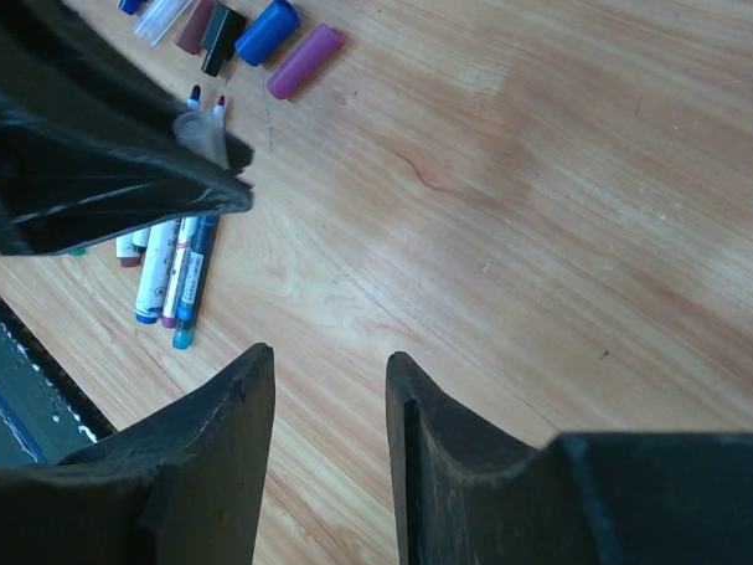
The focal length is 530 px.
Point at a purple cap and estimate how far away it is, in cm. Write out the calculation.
Pixel: (323, 42)
Endpoints: (272, 93), (334, 31)
Size in pixels = sqrt((334 - 272)^2 + (93 - 31)^2) = 88 px
Actual size: about 4.1 cm
Depth = focal length * actual size / size in pixels = 530 * 4.1 / 88 = 24.7 cm
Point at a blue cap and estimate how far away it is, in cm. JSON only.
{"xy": [276, 24], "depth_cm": 24.5}
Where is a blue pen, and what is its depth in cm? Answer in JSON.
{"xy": [195, 270], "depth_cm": 29.5}
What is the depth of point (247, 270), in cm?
28.6
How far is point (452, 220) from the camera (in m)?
0.225
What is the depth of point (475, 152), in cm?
21.7
